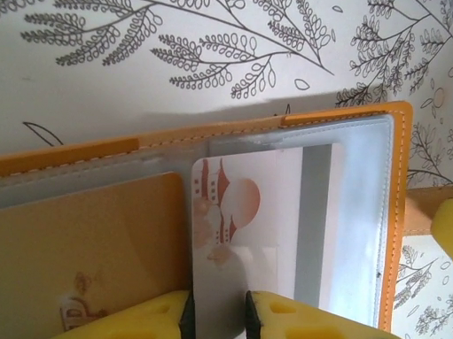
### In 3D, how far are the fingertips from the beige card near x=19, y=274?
about 5.1 centimeters

